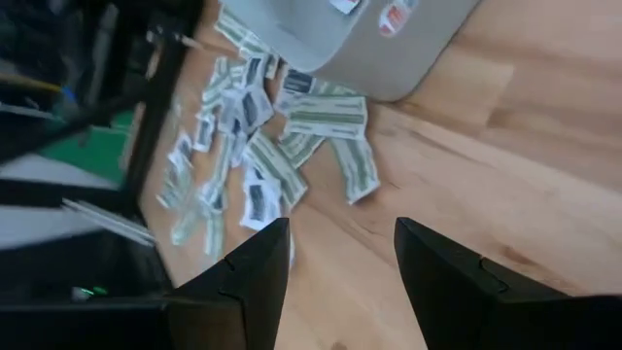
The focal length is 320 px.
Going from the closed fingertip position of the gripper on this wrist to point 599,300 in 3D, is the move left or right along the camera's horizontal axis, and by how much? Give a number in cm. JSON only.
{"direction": "right", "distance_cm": 2.3}

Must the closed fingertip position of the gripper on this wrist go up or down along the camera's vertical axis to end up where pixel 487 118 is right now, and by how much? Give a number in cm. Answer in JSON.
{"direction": "up", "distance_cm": 5.1}

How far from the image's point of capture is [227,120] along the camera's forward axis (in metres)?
0.38

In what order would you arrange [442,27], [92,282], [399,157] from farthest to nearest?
1. [92,282]
2. [399,157]
3. [442,27]

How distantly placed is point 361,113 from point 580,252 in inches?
5.96

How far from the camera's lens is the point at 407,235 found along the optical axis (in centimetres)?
9.2

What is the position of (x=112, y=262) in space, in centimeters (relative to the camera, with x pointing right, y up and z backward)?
(-40.6, -17.3, -61.7)

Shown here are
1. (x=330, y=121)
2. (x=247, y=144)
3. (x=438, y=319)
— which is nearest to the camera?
(x=438, y=319)

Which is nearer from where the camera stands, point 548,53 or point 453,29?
point 548,53

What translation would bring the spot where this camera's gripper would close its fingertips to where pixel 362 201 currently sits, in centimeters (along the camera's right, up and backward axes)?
(2.2, -0.1, -12.0)

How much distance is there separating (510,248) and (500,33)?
12.0 centimetres

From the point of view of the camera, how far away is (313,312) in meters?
0.25

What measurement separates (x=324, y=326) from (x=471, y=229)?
13.2 cm

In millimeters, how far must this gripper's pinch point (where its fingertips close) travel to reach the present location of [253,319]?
52

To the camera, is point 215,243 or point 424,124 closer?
point 424,124

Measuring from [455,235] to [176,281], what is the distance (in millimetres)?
380

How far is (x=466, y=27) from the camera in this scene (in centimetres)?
19.3

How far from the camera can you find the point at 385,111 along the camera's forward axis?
0.743 ft

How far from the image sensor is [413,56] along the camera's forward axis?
0.19 metres

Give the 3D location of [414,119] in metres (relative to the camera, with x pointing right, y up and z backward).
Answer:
(0.065, 0.037, -0.209)

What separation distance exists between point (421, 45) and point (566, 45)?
70 millimetres

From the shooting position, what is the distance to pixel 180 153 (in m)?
0.46

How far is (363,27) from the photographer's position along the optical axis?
15.1cm

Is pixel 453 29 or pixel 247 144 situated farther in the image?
pixel 247 144

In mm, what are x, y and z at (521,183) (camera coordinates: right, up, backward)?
(106, -4, -161)

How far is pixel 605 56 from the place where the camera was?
0.14 meters

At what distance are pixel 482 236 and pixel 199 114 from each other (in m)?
0.39
